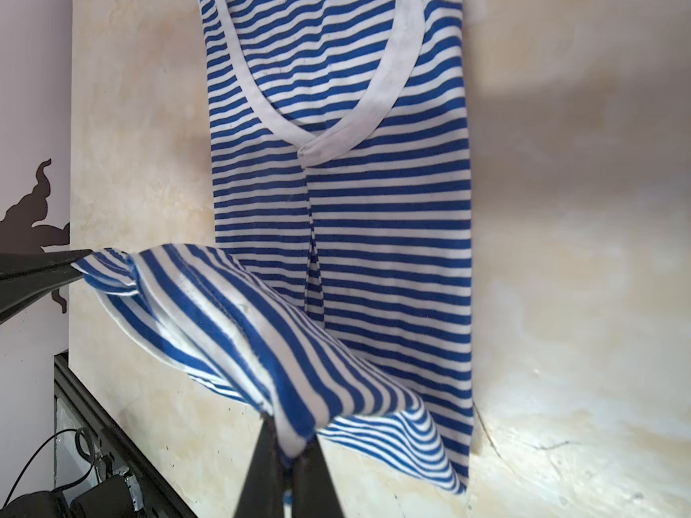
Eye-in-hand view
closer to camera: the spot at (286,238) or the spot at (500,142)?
The spot at (500,142)

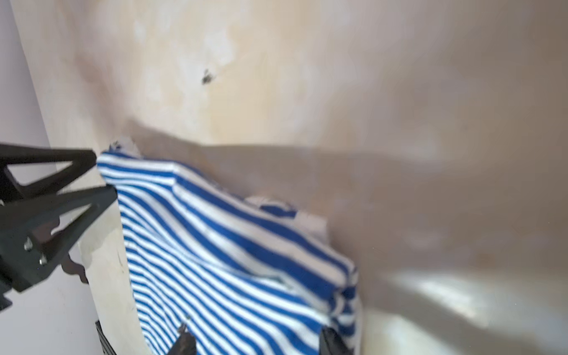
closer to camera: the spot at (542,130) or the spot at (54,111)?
The spot at (542,130)

